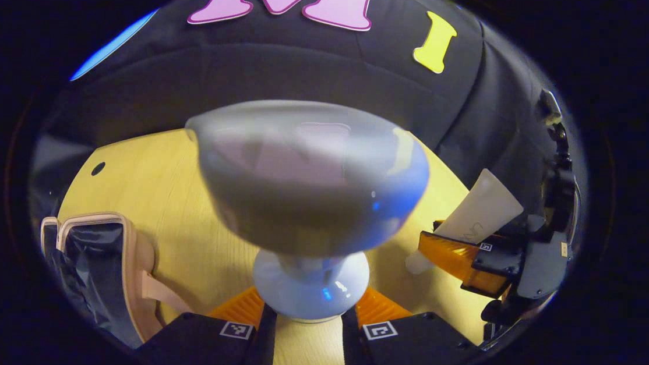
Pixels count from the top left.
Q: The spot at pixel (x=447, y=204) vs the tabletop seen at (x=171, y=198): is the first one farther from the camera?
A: yes
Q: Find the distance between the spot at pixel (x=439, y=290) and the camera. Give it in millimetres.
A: 221mm
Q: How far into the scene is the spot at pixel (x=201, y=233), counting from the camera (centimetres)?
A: 22.3cm
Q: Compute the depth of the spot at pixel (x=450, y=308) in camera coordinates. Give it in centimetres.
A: 19.1cm
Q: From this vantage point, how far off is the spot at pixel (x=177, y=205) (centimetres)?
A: 24.4cm
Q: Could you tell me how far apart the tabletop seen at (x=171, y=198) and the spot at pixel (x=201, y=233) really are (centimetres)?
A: 10.8cm
